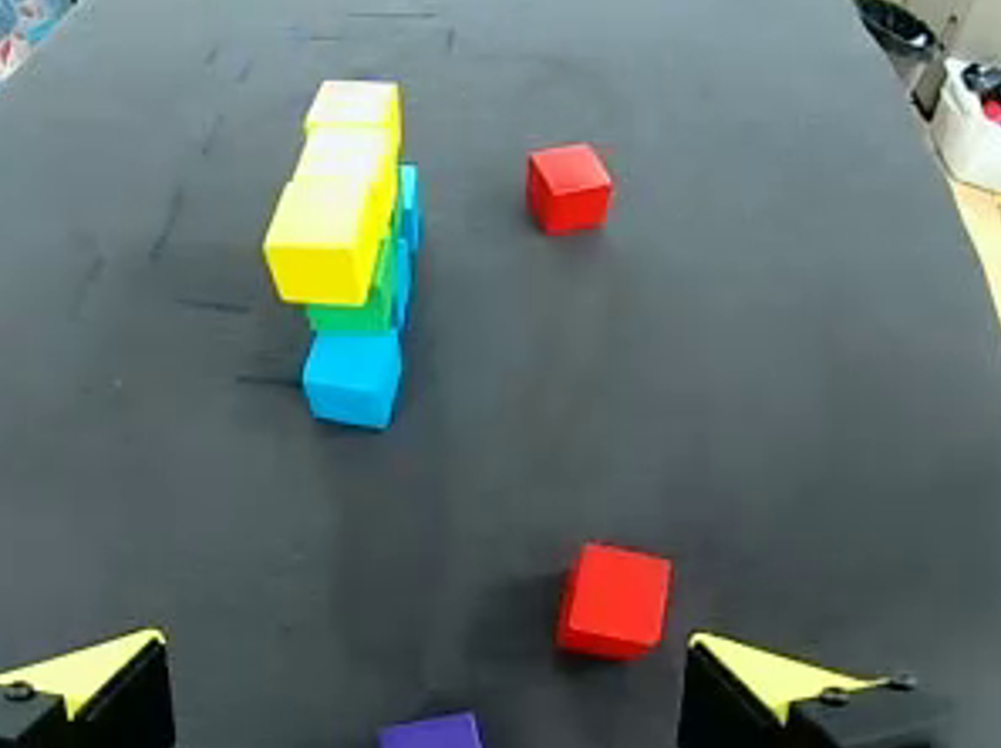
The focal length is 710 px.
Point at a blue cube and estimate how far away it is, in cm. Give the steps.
Location: (348, 379)
Edge pixels: (305, 380), (399, 380)
Span in pixels = 399 - 305 = 94 px
True span ≈ 3.5 cm
Distance = focal length * true span / span in pixels = 710 * 3.5 / 94 = 26.4 cm
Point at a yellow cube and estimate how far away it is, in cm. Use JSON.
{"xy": [318, 244], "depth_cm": 21.9}
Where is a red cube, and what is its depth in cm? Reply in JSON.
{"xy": [618, 587], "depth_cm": 21.8}
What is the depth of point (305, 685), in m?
0.233
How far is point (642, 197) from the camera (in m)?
0.350
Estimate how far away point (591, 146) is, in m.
0.372
